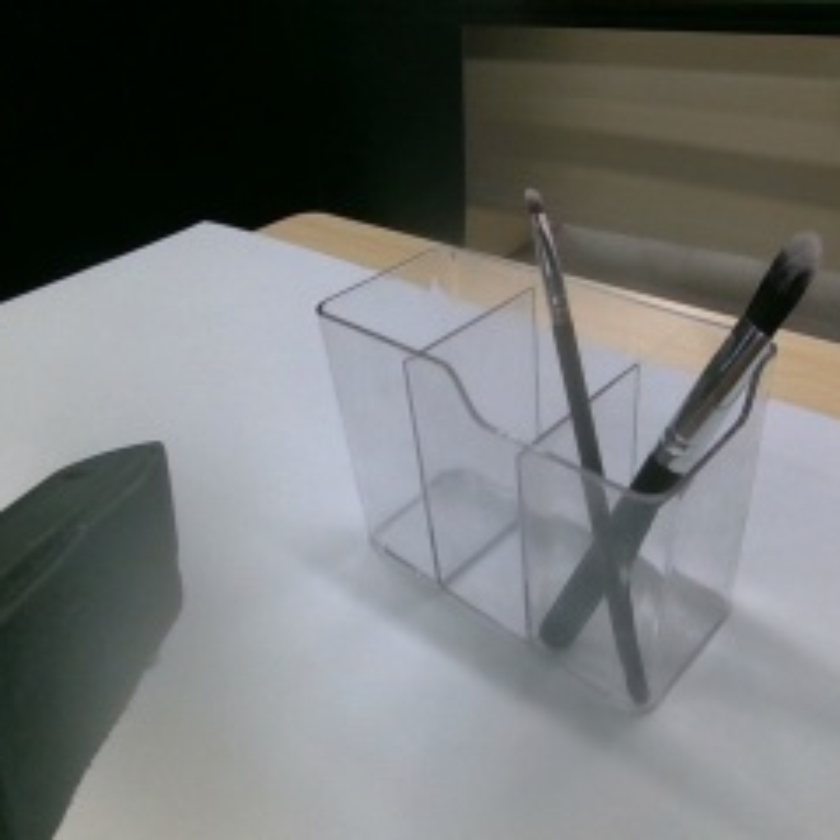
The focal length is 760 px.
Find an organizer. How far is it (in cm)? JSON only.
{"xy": [481, 495], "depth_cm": 22.3}
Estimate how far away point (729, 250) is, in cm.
148.5
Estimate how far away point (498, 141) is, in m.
1.685
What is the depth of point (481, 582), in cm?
24.9
